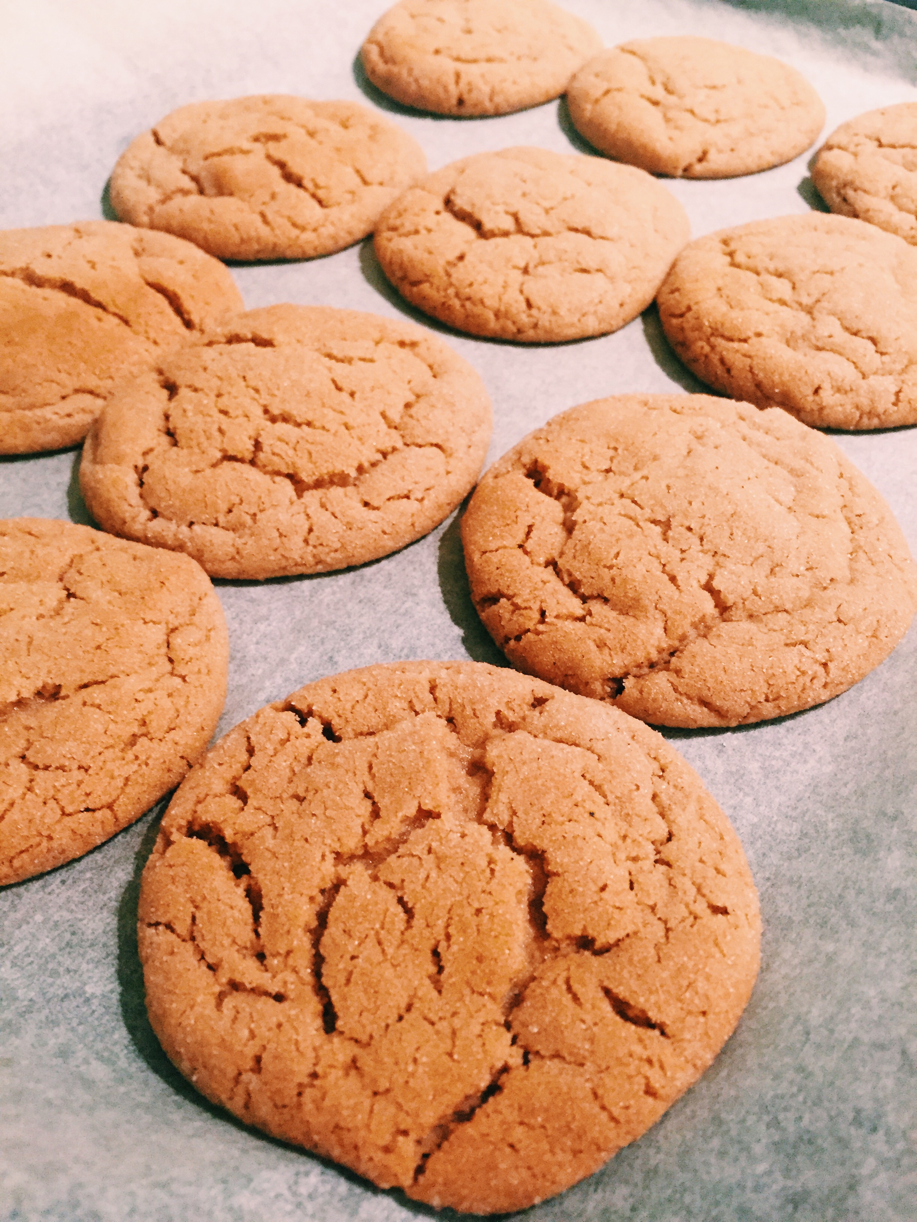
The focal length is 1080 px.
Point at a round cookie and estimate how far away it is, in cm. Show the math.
Position in the image: (288, 441)
Edge pixels: (79, 478), (487, 412)
Span in the image = √((487 - 79)² + (478 - 412)²) = 413 px
Real span ≈ 7.2 cm
Depth = focal length · real span / span in the image = 1080 · 7.2 / 413 = 18.8 cm
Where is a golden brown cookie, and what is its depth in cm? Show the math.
Position in the image: (448, 931)
Edge pixels: (144, 902), (756, 961)
Span in the image = √((756 - 144)² + (961 - 902)²) = 615 px
Real span ≈ 7.9 cm
Depth = focal length · real span / span in the image = 1080 · 7.9 / 615 = 13.9 cm
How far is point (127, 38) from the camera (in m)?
0.26
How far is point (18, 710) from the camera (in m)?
0.16
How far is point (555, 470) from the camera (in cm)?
18.5
